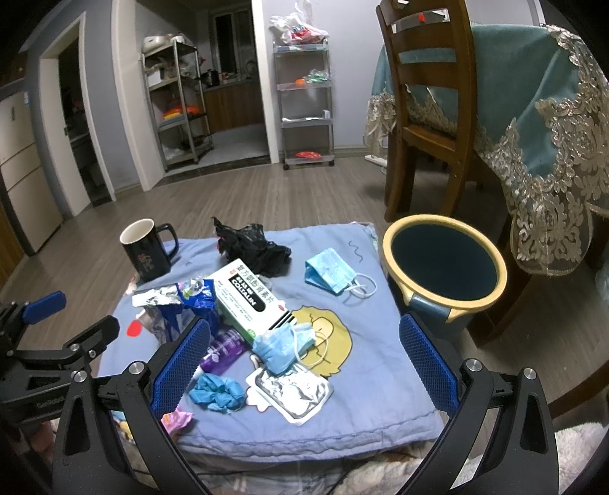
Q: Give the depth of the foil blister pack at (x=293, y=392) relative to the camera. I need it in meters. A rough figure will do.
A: Approximately 0.24 m.
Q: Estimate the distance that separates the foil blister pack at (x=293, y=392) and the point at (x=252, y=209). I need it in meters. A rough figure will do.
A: They're about 0.96 m apart.
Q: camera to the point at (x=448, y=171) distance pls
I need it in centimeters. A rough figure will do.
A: The point at (x=448, y=171) sits about 138 cm away.
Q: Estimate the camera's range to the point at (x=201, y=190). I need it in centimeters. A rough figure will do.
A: That's 137 cm.
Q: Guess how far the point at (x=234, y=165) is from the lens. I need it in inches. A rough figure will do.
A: Approximately 68 in.
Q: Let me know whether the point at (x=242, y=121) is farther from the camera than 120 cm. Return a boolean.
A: True
